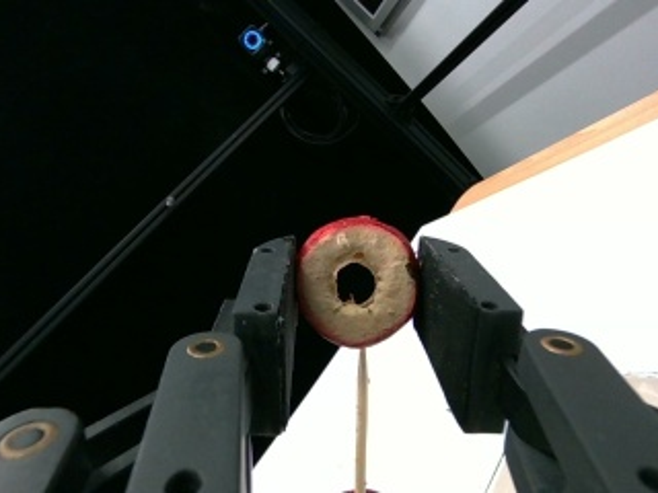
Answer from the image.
[request] Could you figure out which of pixel x=87, y=235 and pixel x=270, y=409 is farther away? Use a full sentence.
[reply] Of pixel x=87, y=235 and pixel x=270, y=409, the one with the larger depth is pixel x=87, y=235.
[request] what's the real distance pixel x=648, y=339 to pixel x=62, y=93
I need it in cm. Use a full sentence.
[reply] Measured in 3D, the distance from pixel x=648, y=339 to pixel x=62, y=93 is 135.0 cm.
[request] Pixel x=17, y=333 from pixel x=87, y=235, distance? I need it in cm. Use a full sentence.
[reply] Measured point to point, pixel x=17, y=333 and pixel x=87, y=235 are 27.9 cm apart.
[request] Depth order question: does pixel x=648, y=339 come after pixel x=62, y=93 going away from the camera?
[reply] no
[request] Camera distance of pixel x=134, y=376? I need it in cm. Use a full sentence.
[reply] Along the camera's viewing axis, pixel x=134, y=376 is 111.6 cm out.
[request] what is the distance from camera to pixel x=17, y=333 minus the distance to pixel x=582, y=179
I need it in cm. Use a full sentence.
[reply] Pixel x=17, y=333 is more remote from the camera than pixel x=582, y=179 by 66.2 cm.
[request] Judging from the image, how far is pixel x=134, y=376 from pixel x=582, y=179? I need it in cm. Use a full sentence.
[reply] Measured in 3D, the distance from pixel x=134, y=376 to pixel x=582, y=179 is 109.7 cm.
